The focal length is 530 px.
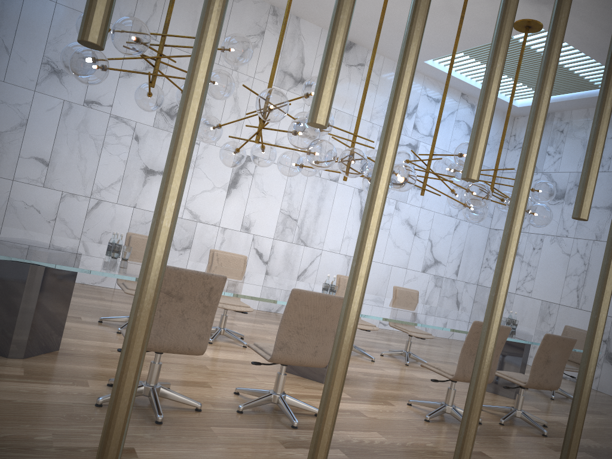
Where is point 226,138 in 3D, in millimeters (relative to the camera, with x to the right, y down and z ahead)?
(-1277, -1470, 8547)

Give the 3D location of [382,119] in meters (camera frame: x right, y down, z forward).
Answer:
(1.43, -2.07, 9.93)

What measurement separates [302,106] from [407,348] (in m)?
4.40

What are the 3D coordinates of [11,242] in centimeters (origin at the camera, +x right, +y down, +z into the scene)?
(-221, 10, 397)

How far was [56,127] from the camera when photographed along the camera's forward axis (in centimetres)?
738

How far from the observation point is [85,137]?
757cm

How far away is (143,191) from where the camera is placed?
26.3 feet

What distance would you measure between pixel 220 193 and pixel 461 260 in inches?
216

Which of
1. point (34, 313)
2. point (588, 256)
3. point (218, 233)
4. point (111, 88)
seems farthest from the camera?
point (588, 256)

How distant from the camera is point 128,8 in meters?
7.68

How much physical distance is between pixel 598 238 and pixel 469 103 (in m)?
3.64

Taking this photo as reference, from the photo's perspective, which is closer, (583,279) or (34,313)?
(34,313)

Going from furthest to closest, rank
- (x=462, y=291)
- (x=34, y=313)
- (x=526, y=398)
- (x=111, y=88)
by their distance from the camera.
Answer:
(x=462, y=291)
(x=111, y=88)
(x=526, y=398)
(x=34, y=313)

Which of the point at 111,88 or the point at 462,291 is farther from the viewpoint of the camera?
the point at 462,291

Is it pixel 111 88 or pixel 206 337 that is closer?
pixel 206 337

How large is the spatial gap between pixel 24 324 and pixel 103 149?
14.0ft

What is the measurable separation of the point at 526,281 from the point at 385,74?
488 cm

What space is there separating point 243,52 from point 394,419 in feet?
11.3

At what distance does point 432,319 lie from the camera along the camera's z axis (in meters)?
5.58

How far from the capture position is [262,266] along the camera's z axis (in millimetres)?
9050

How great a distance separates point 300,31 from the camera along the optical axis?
29.5 feet

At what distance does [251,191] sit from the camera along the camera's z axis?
884 cm

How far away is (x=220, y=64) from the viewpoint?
8.40m
